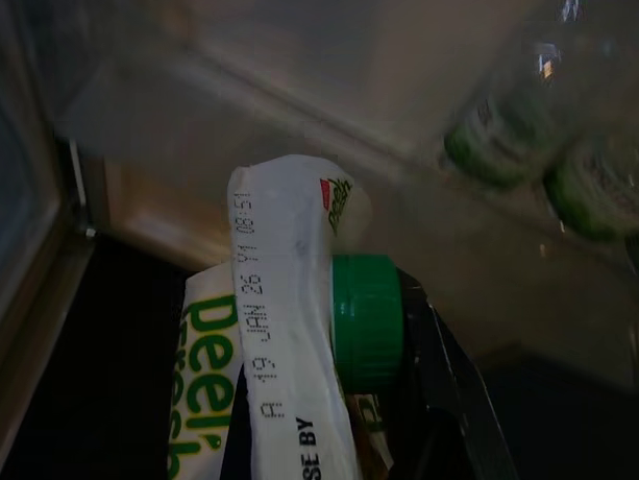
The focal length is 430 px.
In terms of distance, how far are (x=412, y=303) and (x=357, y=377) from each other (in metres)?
0.02

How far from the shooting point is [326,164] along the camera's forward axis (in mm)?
88

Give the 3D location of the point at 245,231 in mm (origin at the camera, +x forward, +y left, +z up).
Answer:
(79, 14, 2)

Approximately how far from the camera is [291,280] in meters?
0.07

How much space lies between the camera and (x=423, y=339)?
0.07m

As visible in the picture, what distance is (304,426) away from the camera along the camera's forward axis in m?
0.06

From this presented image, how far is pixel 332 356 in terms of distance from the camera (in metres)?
0.07

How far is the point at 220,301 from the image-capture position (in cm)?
10.0

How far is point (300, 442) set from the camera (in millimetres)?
62

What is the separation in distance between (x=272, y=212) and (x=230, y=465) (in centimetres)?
4.3

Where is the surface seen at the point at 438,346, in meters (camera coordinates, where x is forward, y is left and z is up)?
(0.071, -0.020, -0.018)

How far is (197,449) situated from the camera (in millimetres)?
102

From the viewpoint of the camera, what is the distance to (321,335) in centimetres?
6.9

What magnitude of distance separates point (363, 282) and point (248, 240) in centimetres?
2.2

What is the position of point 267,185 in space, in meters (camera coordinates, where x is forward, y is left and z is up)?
(0.085, 0.010, 0.011)

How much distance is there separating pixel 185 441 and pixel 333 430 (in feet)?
0.20

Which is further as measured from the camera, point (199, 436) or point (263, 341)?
point (199, 436)

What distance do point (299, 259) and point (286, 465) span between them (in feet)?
0.11

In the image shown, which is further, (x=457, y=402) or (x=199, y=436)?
(x=199, y=436)
